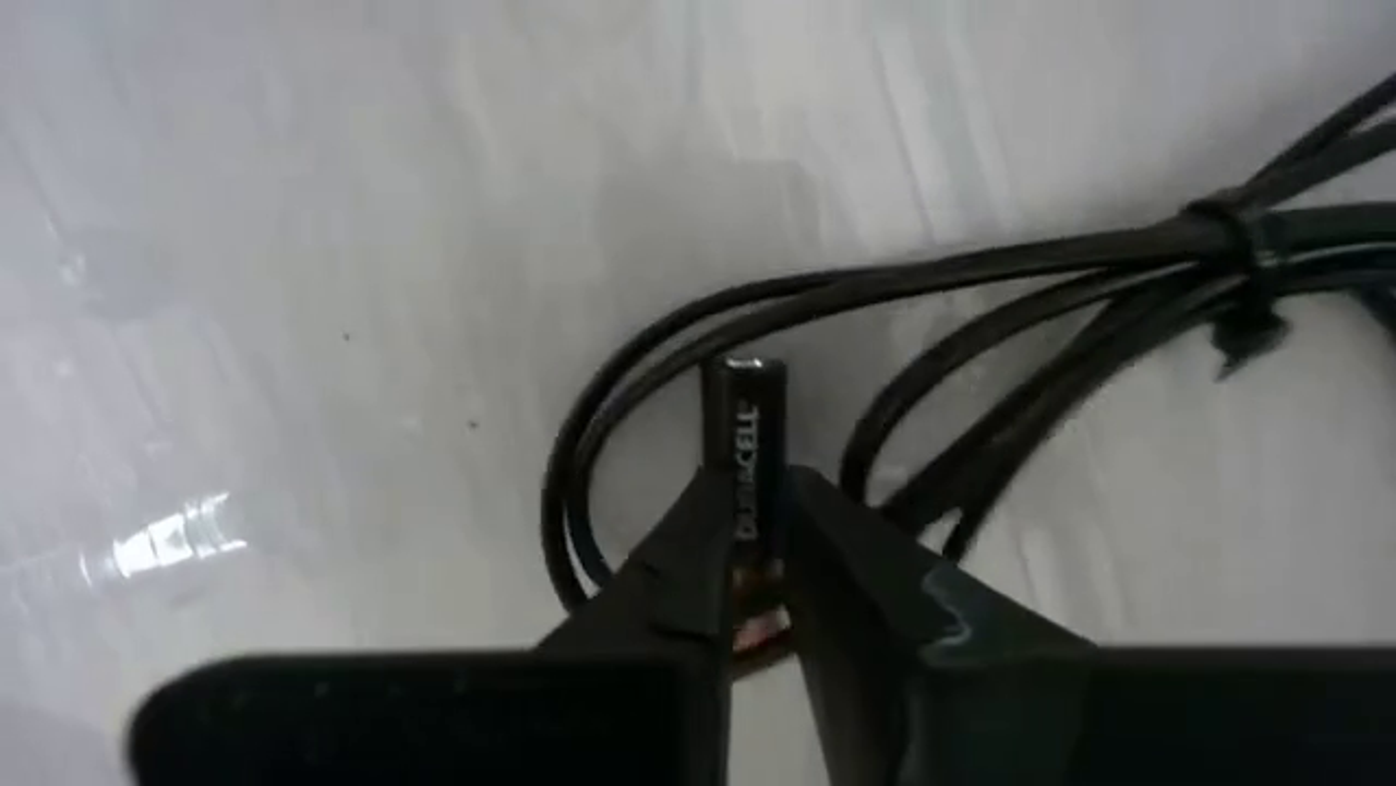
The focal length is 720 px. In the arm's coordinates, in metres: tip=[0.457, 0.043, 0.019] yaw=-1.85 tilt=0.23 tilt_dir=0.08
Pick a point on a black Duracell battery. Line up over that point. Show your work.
Black Duracell battery: at (742, 426)
Going straight down, the gripper lands at: (765, 474)
Offset right in the image ~ -0.004 m
Offset up in the image ~ 0.011 m
Image right, in the arm's axes = (cos(yaw), sin(yaw)) = (cos(-1.85), sin(-1.85)) = (-0.276, -0.961)
Image up, in the arm's axes = (-sin(yaw), cos(yaw)) = (0.961, -0.276)
Move = offset right * image right + offset up * image up = -0.004 * (-0.276, -0.961) + 0.011 * (0.961, -0.276) = (0.012, 0.001) m
Target = tip + move = (0.457, 0.043) + (0.012, 0.001) = (0.469, 0.044) m
Distance to move = sqrt(0.012**2 + 0.001**2) = 0.012 m
Already lined up (within 0.02 m)? 0.012 < 0.02, so yes
